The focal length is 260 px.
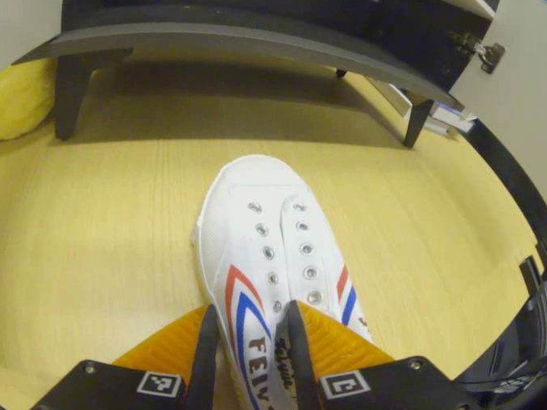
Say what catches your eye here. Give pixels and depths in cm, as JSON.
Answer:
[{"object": "shoe cabinet", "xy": [253, 39], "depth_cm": 15.0}, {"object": "counter", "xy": [76, 247], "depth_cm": 14.5}]

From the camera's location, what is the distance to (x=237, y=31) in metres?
0.156

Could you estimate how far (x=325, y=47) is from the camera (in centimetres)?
18.8

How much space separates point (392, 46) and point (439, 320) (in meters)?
0.470

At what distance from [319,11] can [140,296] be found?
524 millimetres

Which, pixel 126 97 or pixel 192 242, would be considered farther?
pixel 126 97

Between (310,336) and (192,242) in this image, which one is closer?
(310,336)

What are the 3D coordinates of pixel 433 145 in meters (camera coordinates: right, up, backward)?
(0.307, 0.123, -0.411)

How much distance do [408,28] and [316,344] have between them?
0.499m

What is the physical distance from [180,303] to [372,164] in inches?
10.50

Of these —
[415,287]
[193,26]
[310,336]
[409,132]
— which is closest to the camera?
[310,336]

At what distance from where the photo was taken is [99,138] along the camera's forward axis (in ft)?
0.670

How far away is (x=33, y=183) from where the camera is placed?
0.507 feet

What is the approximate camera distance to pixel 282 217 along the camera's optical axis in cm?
16.3

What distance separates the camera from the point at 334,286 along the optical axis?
0.142m

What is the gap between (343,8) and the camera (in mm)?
327

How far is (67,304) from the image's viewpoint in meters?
0.120

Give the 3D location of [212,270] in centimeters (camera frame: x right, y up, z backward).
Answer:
(-3.3, -4.2, -13.6)
